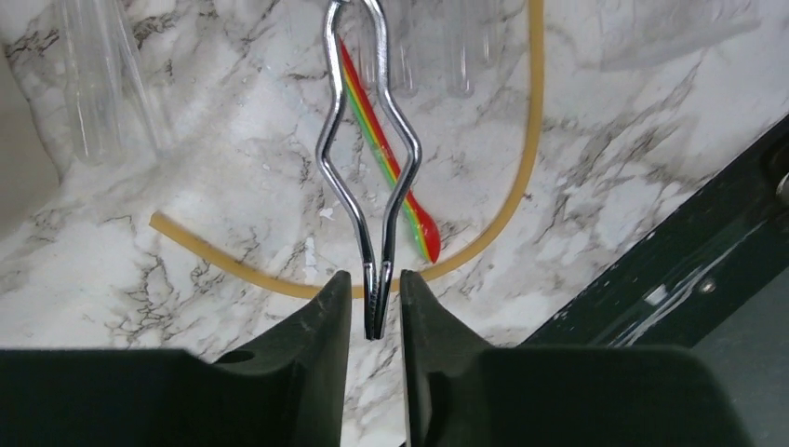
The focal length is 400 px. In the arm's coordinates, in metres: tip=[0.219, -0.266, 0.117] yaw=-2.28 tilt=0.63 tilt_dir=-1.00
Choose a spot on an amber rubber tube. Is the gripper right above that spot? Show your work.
Amber rubber tube: at (215, 256)
Going straight down, the gripper lands at: (350, 214)
Offset right in the picture: about -0.080 m
Offset up in the picture: about -0.022 m
Picture right, in the arm's axes = (cos(yaw), sin(yaw)) = (cos(-2.28), sin(-2.28)) = (-0.651, -0.759)
Picture up, in the arm's axes = (-sin(yaw), cos(yaw)) = (0.759, -0.651)
Move = offset right * picture right + offset up * picture up = -0.080 * (-0.651, -0.759) + (-0.022) * (0.759, -0.651) = (0.035, 0.075) m
New position = tip + move = (0.219, -0.266) + (0.035, 0.075) = (0.254, -0.191) m
Distance to move = sqrt(0.035^2 + 0.075^2) = 0.083 m
Lined up (within 0.02 m)? 0.083 >= 0.02, so no
